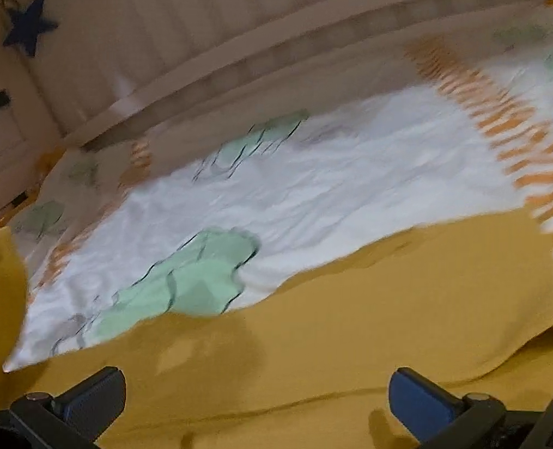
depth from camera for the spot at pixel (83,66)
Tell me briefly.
Around 118.4 centimeters.
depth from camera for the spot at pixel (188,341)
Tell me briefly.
Around 31.0 centimeters.
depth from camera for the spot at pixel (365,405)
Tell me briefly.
Around 18.3 centimeters.
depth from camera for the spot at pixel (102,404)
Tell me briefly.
Around 10.2 centimeters.
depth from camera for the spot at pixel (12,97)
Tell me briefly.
Around 115.6 centimeters.
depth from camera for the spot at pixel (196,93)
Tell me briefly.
Around 114.7 centimeters.
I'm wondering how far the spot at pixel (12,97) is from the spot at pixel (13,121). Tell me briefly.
Just about 9.3 centimeters.
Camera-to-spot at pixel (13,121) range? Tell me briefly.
The camera is 115.4 centimeters from the spot at pixel (13,121).
